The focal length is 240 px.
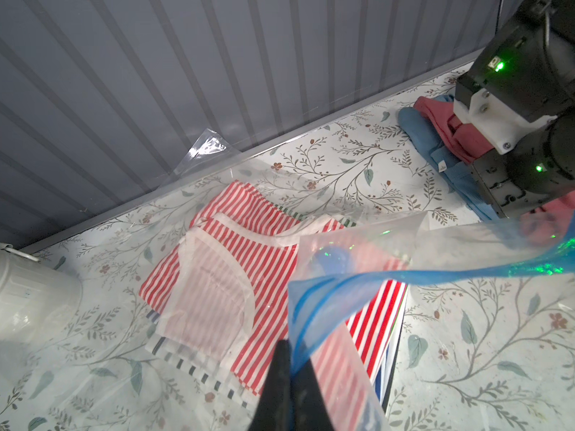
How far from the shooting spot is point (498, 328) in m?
0.254

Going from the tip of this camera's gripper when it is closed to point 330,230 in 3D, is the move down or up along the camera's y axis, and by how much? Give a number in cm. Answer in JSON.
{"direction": "up", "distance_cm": 3.3}

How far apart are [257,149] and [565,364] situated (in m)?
0.462

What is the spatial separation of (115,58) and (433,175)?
0.458 metres

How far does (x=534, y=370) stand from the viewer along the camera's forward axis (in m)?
0.234

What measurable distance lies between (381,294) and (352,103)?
382 millimetres

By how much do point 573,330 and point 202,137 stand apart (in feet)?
1.747

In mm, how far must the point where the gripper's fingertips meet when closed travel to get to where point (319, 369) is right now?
158

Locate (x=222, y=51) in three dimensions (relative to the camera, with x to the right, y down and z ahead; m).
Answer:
(-0.093, -0.218, 0.344)

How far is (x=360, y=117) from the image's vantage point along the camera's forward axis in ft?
1.449

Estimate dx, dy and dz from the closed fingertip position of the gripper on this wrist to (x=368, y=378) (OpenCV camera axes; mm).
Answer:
(70, 84, 118)

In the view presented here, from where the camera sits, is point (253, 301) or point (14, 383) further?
point (14, 383)

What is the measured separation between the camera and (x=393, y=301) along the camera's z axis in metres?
0.237

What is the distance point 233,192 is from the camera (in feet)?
1.207

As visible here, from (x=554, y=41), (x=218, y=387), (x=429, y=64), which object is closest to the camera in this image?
(x=554, y=41)

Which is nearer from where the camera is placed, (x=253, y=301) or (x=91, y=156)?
(x=253, y=301)

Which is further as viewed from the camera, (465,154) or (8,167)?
(8,167)

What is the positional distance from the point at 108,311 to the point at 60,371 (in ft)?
0.257

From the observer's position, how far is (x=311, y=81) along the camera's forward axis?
42.4 cm

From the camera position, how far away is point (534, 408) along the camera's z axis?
0.221 meters

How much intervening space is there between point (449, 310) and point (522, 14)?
0.828 feet

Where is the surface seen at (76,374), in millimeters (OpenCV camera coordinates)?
(-265, 187, 306)

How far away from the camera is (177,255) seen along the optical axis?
32.4 cm

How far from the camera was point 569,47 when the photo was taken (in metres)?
0.141

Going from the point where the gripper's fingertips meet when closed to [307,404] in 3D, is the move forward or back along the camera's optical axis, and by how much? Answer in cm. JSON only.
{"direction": "back", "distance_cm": 3.0}

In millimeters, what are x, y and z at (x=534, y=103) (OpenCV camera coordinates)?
(167, -71, 161)

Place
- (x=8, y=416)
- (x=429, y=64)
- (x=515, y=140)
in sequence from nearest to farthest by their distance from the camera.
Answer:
(x=515, y=140) → (x=8, y=416) → (x=429, y=64)
